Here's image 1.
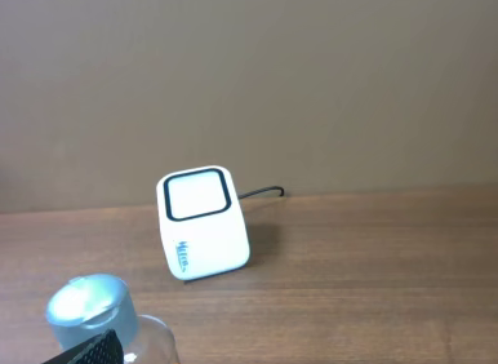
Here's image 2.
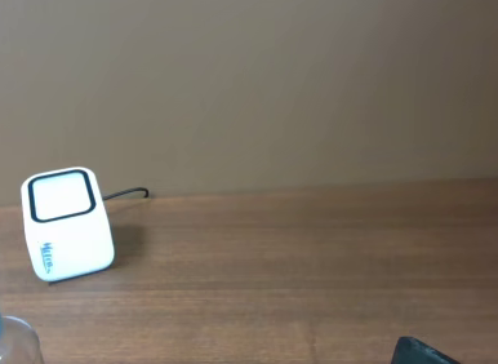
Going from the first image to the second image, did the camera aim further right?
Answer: yes
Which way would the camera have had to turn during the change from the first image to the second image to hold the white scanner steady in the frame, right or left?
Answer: left
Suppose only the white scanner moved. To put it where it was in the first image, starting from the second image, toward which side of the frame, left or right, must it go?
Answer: right
